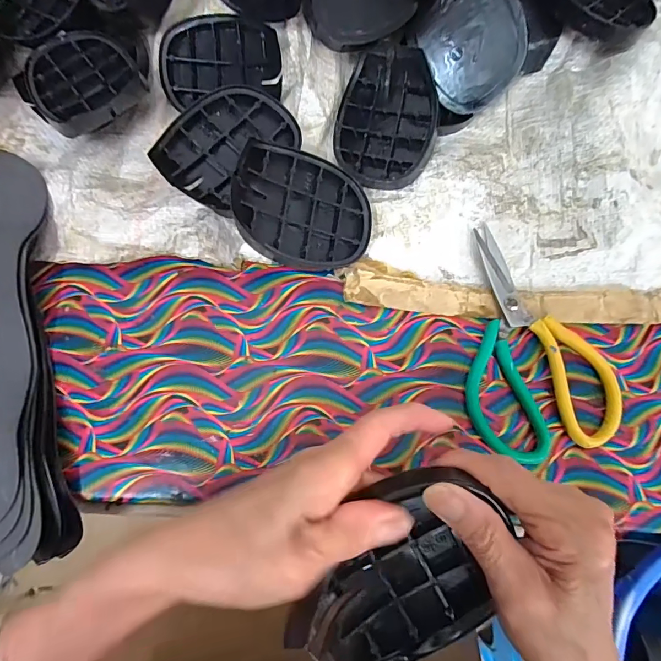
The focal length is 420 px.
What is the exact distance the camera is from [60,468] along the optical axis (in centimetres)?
29.4

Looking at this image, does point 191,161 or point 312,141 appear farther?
point 312,141

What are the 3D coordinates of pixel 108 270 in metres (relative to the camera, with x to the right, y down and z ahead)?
(-0.184, -0.050, 0.347)

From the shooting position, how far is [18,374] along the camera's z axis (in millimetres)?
301

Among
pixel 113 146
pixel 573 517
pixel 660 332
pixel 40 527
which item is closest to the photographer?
pixel 573 517

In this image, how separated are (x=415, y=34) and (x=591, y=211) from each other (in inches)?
8.55

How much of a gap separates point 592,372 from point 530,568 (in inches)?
7.74

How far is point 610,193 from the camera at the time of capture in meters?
0.35

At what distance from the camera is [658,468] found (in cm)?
31.4

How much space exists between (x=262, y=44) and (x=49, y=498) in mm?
398

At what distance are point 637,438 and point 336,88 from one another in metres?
0.39

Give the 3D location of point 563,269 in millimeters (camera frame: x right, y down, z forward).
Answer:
(196, -51, 352)

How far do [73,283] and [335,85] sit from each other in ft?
0.95

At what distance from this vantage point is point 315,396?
1.055 feet

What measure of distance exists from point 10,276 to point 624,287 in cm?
48.4

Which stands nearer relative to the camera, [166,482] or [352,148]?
[166,482]

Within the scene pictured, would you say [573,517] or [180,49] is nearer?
[573,517]

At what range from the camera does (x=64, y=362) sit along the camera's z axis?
32.3 centimetres

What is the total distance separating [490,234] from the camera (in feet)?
1.18

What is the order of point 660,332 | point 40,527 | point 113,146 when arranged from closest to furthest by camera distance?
point 40,527, point 660,332, point 113,146

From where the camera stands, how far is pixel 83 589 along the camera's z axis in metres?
0.19

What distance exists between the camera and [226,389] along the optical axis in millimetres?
321

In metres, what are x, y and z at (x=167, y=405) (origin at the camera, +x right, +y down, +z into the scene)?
(-0.123, 0.056, 0.315)
